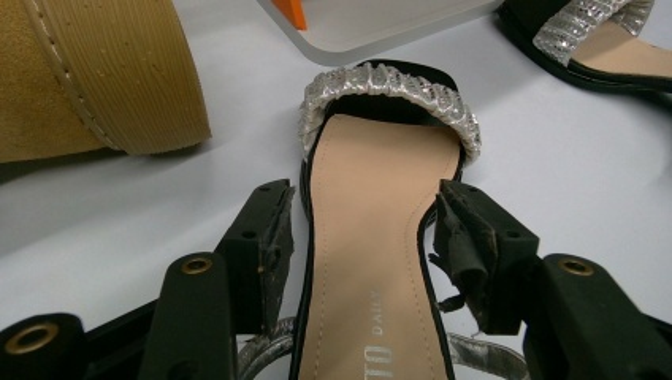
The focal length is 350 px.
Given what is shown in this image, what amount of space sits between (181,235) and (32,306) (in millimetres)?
62

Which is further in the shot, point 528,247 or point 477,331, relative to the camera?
point 477,331

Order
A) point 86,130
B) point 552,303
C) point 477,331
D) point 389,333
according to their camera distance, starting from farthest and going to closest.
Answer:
point 477,331 → point 86,130 → point 389,333 → point 552,303

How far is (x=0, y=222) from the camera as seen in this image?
155 mm

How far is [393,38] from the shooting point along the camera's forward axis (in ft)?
0.815

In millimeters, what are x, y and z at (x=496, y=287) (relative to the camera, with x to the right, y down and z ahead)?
(35, 21, 75)

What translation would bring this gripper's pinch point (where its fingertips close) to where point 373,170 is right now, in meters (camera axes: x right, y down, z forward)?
(0.009, -0.018, 0.059)

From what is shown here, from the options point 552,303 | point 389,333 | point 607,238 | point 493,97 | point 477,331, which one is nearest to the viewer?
point 552,303

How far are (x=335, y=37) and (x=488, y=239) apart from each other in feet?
0.670

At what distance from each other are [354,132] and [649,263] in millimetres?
183

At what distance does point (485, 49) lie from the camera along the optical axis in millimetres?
273

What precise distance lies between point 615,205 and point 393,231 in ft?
0.533

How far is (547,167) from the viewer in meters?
0.220

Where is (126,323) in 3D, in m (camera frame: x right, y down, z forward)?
(-0.040, 0.025, 0.065)

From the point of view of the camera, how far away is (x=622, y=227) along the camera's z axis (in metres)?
0.204

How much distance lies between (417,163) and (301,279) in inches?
3.24

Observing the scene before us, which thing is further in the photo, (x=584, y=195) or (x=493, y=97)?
(x=493, y=97)

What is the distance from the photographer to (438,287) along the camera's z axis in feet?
0.554

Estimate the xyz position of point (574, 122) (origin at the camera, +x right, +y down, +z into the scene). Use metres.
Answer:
(0.171, -0.049, 0.245)

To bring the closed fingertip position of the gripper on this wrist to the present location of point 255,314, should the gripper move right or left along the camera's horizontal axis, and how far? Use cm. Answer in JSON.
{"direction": "left", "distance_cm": 2.7}

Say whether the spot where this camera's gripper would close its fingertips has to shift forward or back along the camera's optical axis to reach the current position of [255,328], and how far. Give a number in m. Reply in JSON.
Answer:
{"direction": "back", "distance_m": 0.036}

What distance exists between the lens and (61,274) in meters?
0.147

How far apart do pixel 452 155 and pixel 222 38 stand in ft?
0.563

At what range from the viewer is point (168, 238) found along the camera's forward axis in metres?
0.162

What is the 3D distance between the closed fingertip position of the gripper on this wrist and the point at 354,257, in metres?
0.029

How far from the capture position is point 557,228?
0.197 m

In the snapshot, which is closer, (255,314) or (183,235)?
(255,314)
